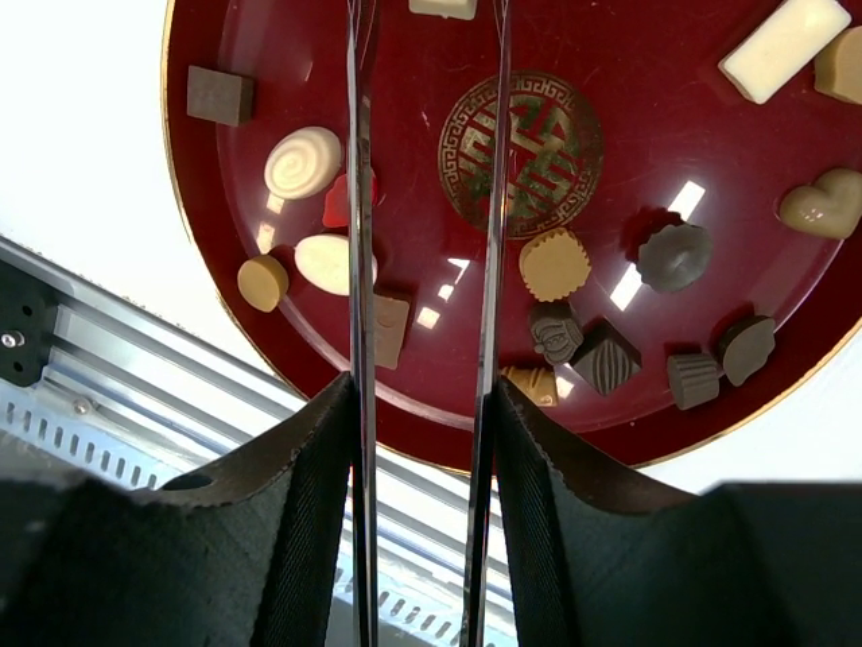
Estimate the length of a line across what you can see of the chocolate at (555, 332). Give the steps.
Actual size ≈ 2.1 cm
Edges: (533, 338), (579, 327)
Size in the image = √((579 - 533)² + (338 - 327)²) = 47 px
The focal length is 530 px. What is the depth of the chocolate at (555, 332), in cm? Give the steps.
Distance = focal length · actual size / size in the image = 530 · 2.1 / 47 = 23.7 cm
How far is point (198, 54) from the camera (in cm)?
22.0
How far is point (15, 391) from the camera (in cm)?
32.3
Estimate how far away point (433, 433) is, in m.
0.28
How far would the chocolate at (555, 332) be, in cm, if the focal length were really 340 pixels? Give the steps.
Distance = focal length · actual size / size in the image = 340 · 2.1 / 47 = 15.2 cm
